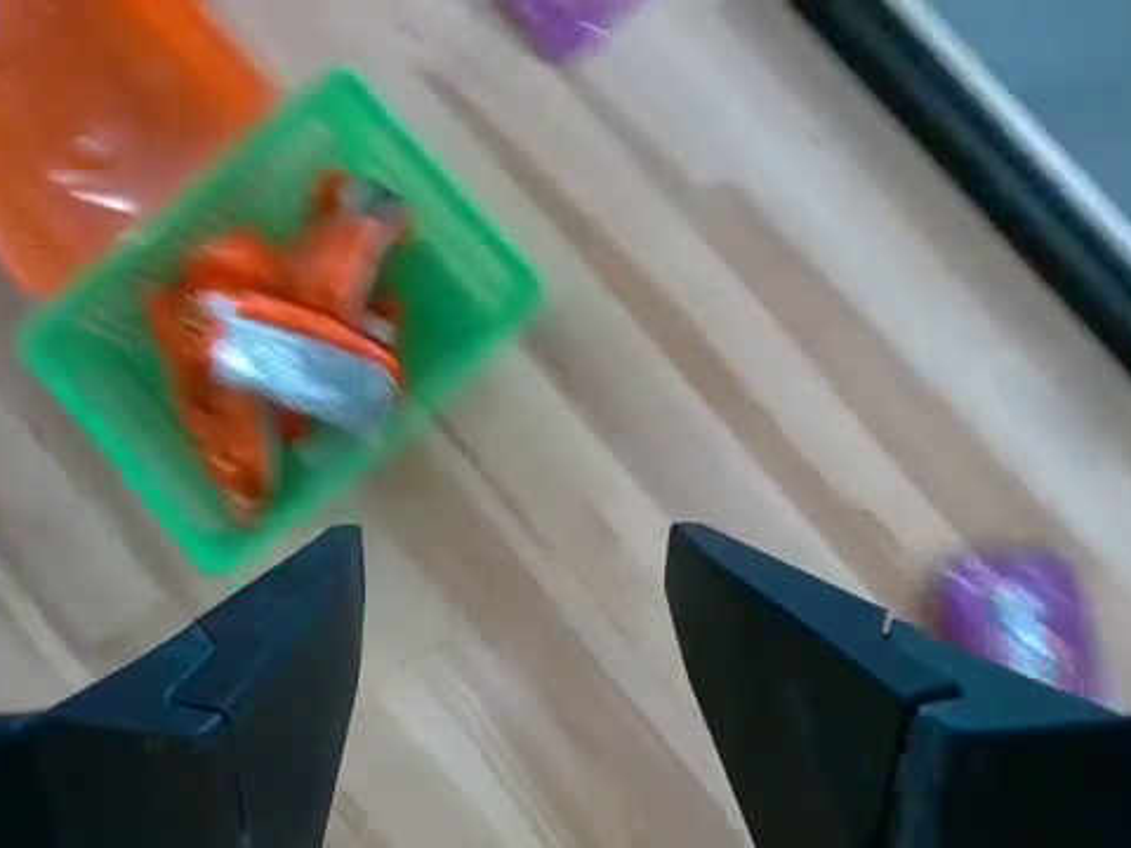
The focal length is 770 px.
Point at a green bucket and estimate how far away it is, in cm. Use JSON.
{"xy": [460, 279], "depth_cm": 31.3}
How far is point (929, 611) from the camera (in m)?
0.311
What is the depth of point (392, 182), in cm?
29.8
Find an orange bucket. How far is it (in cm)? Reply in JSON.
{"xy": [57, 104], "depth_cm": 32.6}
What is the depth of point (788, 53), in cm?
32.5
